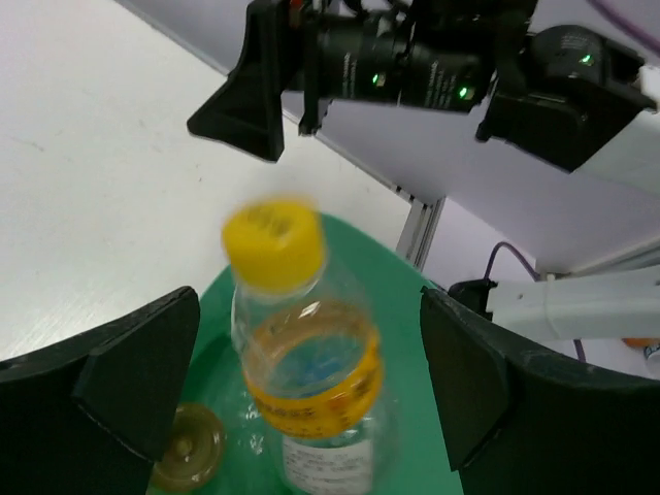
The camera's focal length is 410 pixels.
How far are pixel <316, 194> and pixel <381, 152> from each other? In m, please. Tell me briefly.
approx 0.180 m
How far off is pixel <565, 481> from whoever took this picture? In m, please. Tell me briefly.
Estimated at 0.064 m.
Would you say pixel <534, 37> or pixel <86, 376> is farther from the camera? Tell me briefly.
pixel <534, 37>
